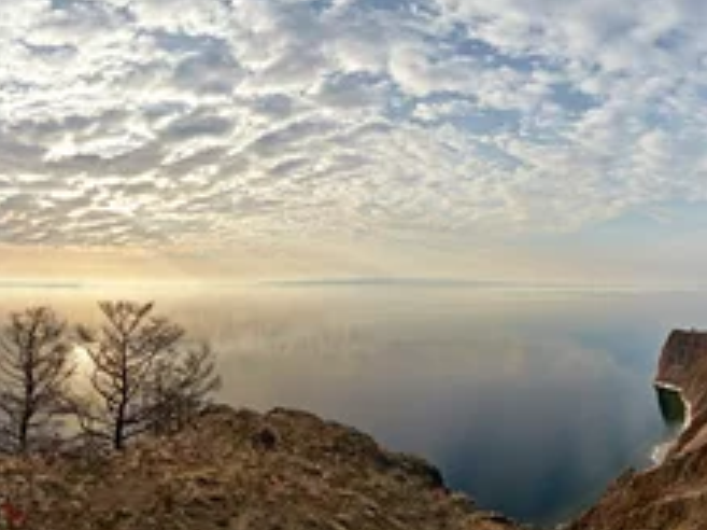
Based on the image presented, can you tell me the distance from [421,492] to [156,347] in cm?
1120

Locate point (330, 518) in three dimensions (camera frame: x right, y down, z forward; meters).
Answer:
(-0.63, 5.88, 19.91)

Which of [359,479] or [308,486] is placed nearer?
[308,486]

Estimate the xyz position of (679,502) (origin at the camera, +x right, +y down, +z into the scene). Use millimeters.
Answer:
(16494, 12365, 47284)

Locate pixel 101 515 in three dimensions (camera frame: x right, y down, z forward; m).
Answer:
(-4.28, 4.22, 13.91)

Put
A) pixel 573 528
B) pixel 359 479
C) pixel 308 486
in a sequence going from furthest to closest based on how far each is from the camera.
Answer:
pixel 573 528 > pixel 359 479 > pixel 308 486

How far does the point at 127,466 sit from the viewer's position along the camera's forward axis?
20.7 m

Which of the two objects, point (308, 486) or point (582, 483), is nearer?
point (308, 486)

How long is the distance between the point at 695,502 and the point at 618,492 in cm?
832

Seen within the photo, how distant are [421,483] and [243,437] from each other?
6.78 m

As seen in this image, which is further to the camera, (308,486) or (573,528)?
(573,528)

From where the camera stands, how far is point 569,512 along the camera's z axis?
218 ft

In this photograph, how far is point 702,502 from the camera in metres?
46.0

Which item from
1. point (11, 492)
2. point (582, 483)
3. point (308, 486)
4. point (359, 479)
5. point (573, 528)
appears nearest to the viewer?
point (11, 492)

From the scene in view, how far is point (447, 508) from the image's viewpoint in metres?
26.7

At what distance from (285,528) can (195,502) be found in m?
1.92

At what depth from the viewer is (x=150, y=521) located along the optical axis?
13.6m

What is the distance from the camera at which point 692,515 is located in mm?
45545

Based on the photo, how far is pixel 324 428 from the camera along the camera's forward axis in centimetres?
3401

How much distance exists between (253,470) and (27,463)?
5841mm

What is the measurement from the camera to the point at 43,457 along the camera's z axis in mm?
22548

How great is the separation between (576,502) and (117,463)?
55235mm

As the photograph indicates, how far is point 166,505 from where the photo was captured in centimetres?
1580
